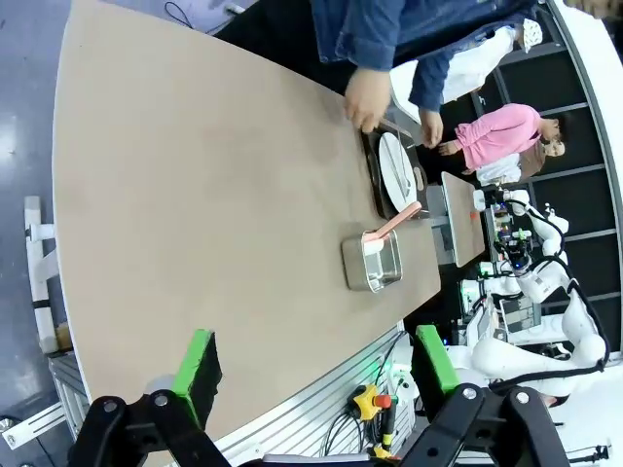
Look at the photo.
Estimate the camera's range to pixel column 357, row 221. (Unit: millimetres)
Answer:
About 791 mm.
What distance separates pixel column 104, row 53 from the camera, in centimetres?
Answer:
About 34.7 cm.
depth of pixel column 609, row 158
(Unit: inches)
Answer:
About 130.5 in.
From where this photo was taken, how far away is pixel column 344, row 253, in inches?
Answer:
About 27.8 in.
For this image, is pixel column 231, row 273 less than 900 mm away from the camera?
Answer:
Yes.
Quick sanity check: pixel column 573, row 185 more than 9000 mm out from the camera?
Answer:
No.
